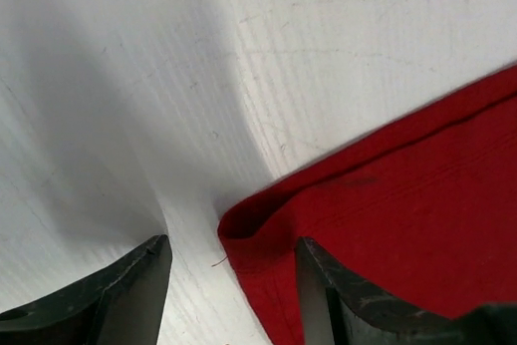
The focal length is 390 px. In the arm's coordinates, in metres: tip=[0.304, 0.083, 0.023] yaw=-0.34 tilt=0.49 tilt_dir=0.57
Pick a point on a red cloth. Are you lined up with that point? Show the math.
Red cloth: at (445, 206)
Spot straight below the gripper: (229, 241)
Gap right in the picture ≈ 0.103 m
Gap up in the picture ≈ -0.002 m
Picture right, in the arm's axes = (cos(yaw), sin(yaw)) = (cos(-0.34), sin(-0.34)) = (0.943, -0.333)
Picture up, in the arm's axes = (-sin(yaw), cos(yaw)) = (0.333, 0.943)
Move = gap right * picture right + gap up * picture up = 0.103 * (0.943, -0.333) + (-0.002) * (0.333, 0.943) = (0.096, -0.036) m
New position = tip + move = (0.304, 0.083) + (0.096, -0.036) = (0.400, 0.047) m
Length of the move = sqrt(0.096^2 + (-0.036)^2) = 0.103 m
Lined up (within 0.02 m)? 0.103 >= 0.02, so no
